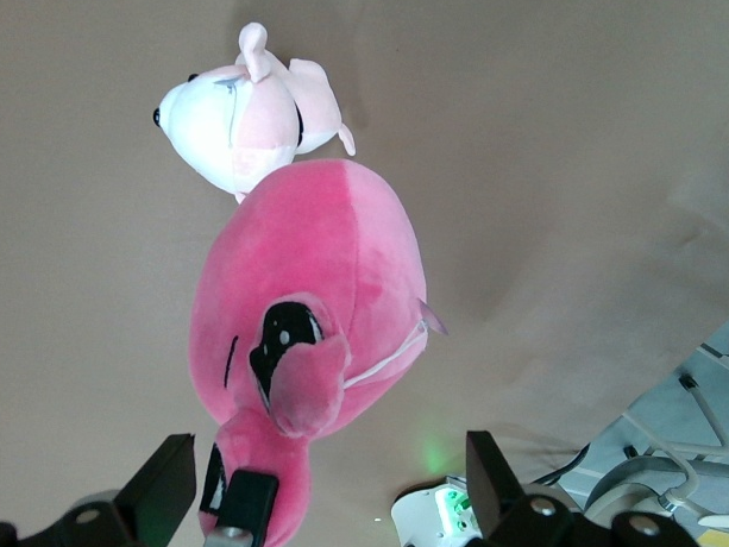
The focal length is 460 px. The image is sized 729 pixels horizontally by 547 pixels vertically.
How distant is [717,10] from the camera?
47.4cm

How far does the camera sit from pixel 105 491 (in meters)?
0.878

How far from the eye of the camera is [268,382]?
0.166m

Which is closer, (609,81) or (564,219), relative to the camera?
(609,81)

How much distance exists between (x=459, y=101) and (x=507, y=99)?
0.054m

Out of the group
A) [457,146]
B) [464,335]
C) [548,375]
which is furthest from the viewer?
[548,375]

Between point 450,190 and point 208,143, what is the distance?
12.42 inches

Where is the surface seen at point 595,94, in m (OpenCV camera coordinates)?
(0.259, -0.201, 0.514)

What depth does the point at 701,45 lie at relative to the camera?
0.492m

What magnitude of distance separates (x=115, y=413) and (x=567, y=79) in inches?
32.31

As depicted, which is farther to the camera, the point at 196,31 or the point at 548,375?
the point at 548,375

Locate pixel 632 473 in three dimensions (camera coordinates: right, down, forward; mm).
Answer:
(888, 665, 1522)

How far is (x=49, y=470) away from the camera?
83.5cm

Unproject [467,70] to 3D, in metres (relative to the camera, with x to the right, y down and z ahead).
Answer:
(0.112, -0.219, 0.494)

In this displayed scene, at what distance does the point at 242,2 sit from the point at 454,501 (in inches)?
34.31

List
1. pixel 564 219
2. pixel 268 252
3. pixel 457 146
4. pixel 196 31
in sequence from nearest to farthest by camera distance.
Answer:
1. pixel 268 252
2. pixel 196 31
3. pixel 457 146
4. pixel 564 219

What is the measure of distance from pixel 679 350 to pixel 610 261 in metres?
0.238

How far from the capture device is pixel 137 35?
458mm

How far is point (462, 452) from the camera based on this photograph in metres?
0.859

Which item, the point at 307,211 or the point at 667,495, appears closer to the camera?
the point at 307,211

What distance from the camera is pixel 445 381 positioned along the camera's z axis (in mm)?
752

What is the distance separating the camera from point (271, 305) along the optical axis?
0.184 meters

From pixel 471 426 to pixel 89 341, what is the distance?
63.8cm
